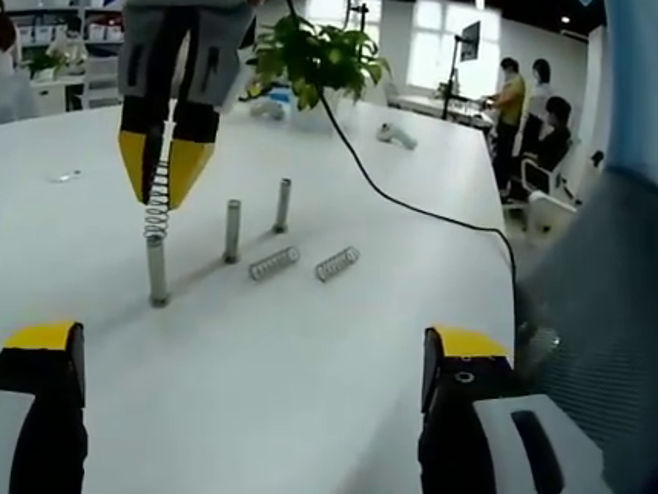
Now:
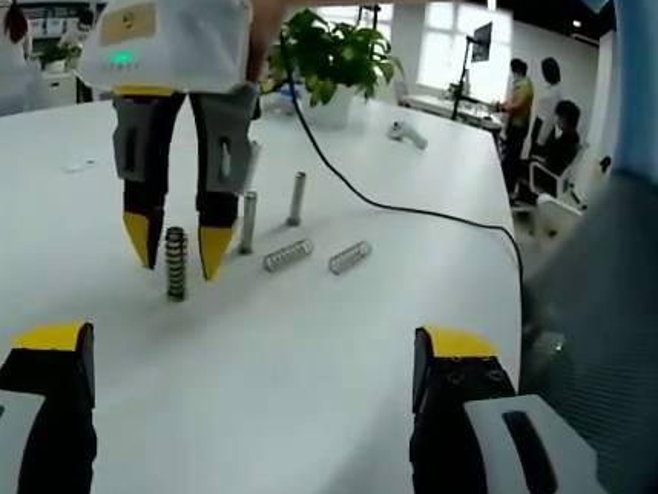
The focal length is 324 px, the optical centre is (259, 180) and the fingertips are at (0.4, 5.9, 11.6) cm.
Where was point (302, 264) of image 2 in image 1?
[288, 272]
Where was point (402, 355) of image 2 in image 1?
[401, 359]
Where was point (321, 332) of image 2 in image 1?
[308, 340]
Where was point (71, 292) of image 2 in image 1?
[60, 299]
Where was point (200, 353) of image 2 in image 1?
[186, 358]
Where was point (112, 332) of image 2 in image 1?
[101, 337]
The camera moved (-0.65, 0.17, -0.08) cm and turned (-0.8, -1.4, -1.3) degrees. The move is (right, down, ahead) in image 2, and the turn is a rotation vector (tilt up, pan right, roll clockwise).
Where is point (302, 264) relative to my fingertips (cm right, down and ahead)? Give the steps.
In image 1: (288, 272)
Lens distortion: small
Corrected for the turn = (288, 272) rotated by (0.8, 1.4, 1.3) degrees = (294, 268)
Disparity in x = 294 − 302 = -8 px, too small to triangulate
Estimated depth ≈ 28.7 cm
Right of the camera ≈ 3.9 cm
Down from the camera ≈ 7.7 cm
From the fingertips = (right, down, depth) − fingertips = (3.9, 7.7, 28.7) − (0.4, 5.9, 11.6) = (3.5, 1.8, 17.1) cm
Between the fingers? no
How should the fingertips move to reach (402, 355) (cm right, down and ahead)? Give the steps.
In image 1: (401, 359)
Lens distortion: too large to triangulate
Estimated depth ≈ 18.8 cm
Right of the camera ≈ 10.1 cm
Down from the camera ≈ 12.3 cm
From the fingertips = (right, down, depth) − fingertips = (10.1, 12.3, 18.8) − (0.4, 5.9, 11.6) = (9.7, 6.4, 7.2) cm
Between the fingers? no
